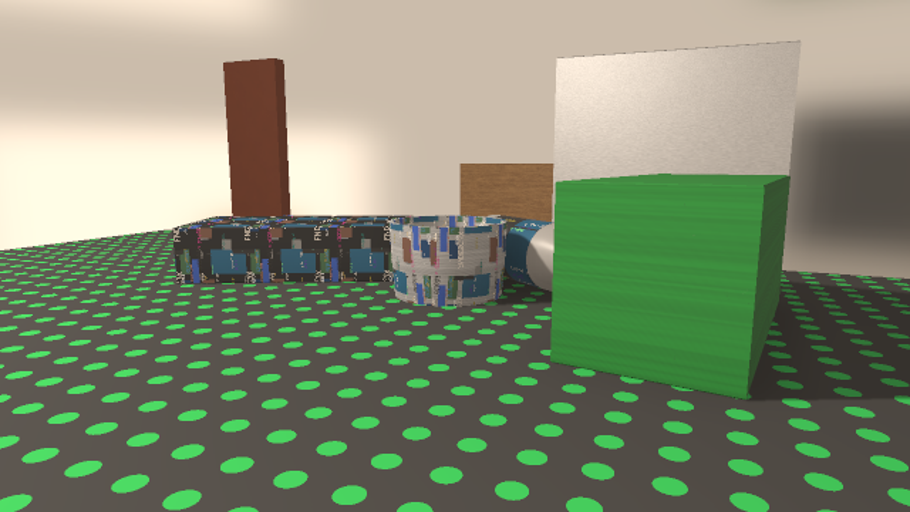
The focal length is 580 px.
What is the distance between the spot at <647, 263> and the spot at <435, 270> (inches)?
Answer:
7.9 inches.
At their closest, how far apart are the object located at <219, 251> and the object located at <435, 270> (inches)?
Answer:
0.5 inches.
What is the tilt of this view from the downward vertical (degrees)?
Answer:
81 deg.
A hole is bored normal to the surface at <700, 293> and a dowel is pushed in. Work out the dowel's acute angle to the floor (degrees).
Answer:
0 deg.
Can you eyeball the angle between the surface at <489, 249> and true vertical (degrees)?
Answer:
3 deg.
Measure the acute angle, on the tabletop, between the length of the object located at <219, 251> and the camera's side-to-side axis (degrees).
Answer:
4 deg.
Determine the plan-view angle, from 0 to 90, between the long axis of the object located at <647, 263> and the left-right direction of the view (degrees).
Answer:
58 deg.
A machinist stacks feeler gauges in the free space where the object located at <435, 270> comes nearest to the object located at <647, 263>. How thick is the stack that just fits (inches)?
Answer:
3.8 inches.
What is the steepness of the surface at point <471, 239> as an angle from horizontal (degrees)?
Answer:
88 deg.
